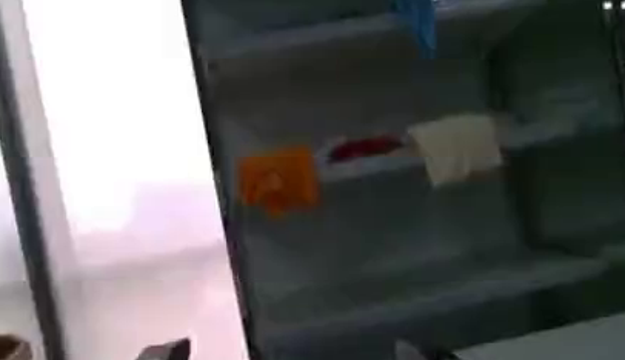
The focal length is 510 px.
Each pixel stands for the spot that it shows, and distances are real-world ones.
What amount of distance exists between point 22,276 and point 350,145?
1.23 m

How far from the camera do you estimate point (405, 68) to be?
1685mm

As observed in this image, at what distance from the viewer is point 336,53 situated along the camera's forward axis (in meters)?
1.41

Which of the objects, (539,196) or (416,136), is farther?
(539,196)

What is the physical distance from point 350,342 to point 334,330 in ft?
1.29

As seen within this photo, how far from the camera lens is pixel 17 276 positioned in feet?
5.48

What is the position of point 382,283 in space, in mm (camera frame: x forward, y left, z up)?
(1465, -197, -300)

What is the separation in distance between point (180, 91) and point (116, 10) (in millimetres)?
355

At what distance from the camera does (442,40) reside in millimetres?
1507

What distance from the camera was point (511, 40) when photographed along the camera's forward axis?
158.3 centimetres

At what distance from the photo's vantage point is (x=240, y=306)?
106.7 centimetres

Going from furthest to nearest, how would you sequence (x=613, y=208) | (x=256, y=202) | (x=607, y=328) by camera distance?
1. (x=613, y=208)
2. (x=256, y=202)
3. (x=607, y=328)

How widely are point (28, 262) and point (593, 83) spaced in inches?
69.56

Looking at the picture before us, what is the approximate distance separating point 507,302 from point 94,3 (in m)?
1.68

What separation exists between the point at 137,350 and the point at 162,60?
3.324 feet

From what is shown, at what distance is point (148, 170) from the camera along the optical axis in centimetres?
172.4

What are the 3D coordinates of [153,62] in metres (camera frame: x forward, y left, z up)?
(1.740, 0.551, 0.403)

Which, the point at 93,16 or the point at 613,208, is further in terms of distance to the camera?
the point at 93,16

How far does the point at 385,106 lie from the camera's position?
1675mm

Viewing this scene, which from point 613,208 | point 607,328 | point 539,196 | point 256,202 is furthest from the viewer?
point 539,196

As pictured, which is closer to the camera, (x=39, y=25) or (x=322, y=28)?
(x=322, y=28)

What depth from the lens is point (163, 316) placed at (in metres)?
1.71

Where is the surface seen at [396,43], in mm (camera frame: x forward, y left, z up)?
(1442, -221, 366)
